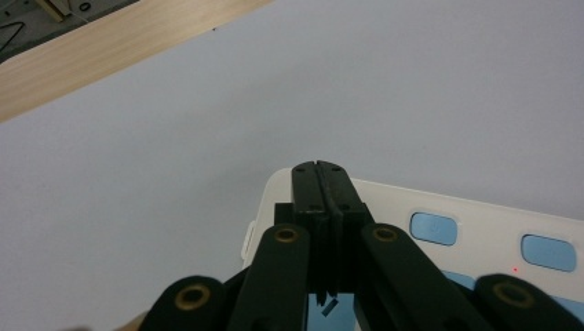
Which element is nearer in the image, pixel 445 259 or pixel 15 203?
pixel 445 259

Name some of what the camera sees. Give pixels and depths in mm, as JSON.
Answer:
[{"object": "strip", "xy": [441, 239], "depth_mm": 120}]

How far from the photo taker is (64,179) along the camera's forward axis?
0.619ft

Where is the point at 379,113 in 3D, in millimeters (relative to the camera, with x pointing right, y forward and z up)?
(53, 178, 31)

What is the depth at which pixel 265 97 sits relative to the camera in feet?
0.634

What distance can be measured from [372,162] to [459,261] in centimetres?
6.8

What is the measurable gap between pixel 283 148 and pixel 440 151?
0.089 meters

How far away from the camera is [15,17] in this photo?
1.168 metres

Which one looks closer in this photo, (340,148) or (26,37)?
(340,148)

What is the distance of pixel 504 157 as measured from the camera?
159 millimetres

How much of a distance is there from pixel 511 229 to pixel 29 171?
272 mm

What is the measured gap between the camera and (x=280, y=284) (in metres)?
0.056

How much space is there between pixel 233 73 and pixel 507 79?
172 mm

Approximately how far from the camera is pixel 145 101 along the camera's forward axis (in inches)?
8.06

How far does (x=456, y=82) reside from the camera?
18.0 centimetres

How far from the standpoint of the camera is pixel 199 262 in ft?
0.519

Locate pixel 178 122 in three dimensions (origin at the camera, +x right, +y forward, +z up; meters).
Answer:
(-0.073, 0.194, 0.028)

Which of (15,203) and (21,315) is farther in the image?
(15,203)
